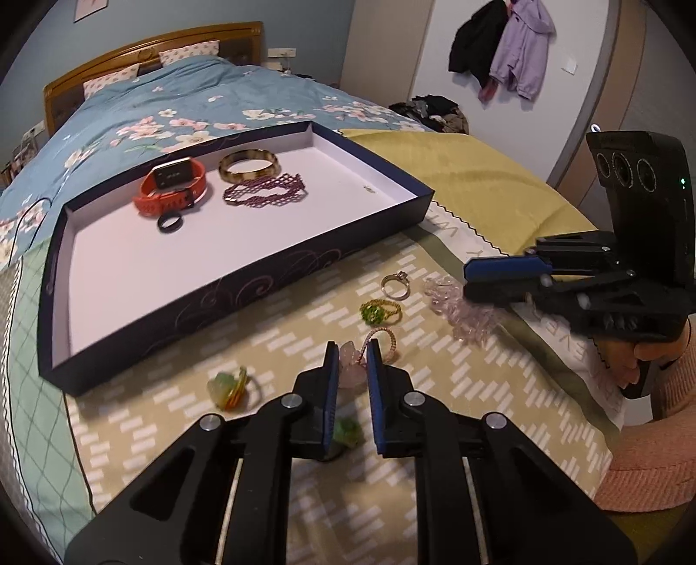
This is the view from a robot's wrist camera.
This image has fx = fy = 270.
From the wall at (472, 93), how far is the dark box lid at (244, 278)? [cm] No need to be exact. Somewhere around 184 cm.
Quick one: depth of the spot at pixel (249, 153)? [cm] No need to be exact. 25 cm.
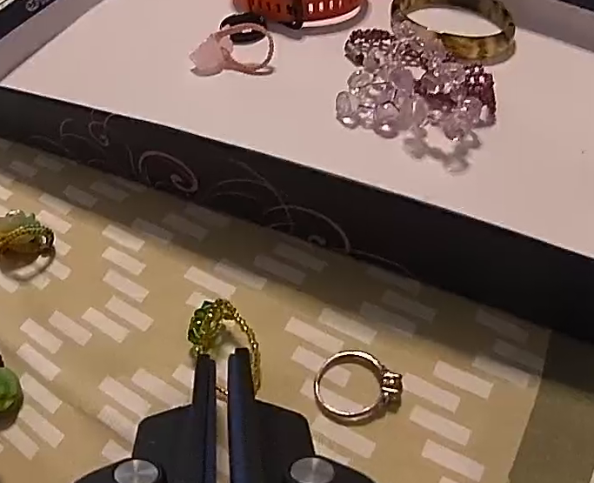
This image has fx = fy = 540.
From the dark blue tray at (301, 201), how far is the spot at pixel (550, 427)? [cm] No need to be exact. Somewhere around 9 cm.
Quick one: depth of the small stone at (357, 385)? [cm] No need to be exact. 13 cm.
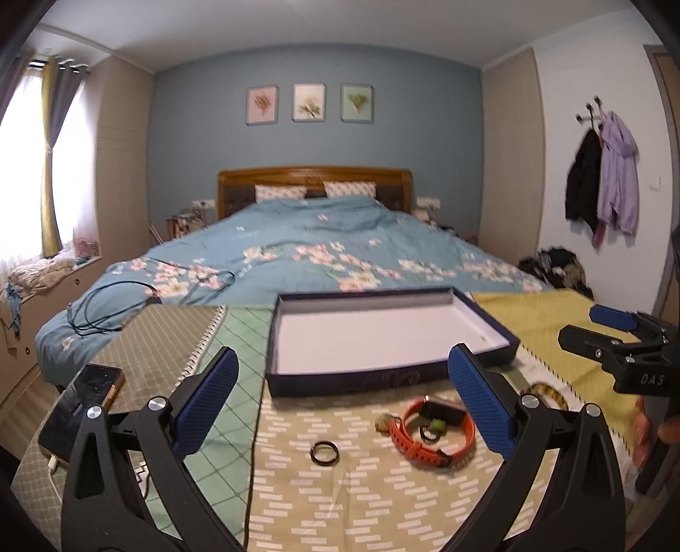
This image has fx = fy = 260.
From the spot at pixel (151, 358), how far is the spot at pixel (492, 274)? [cm] No need to be exact. Somewhere around 101 cm.
Quick one: depth of the spot at pixel (358, 78)? [cm] No need to be exact. 200 cm.
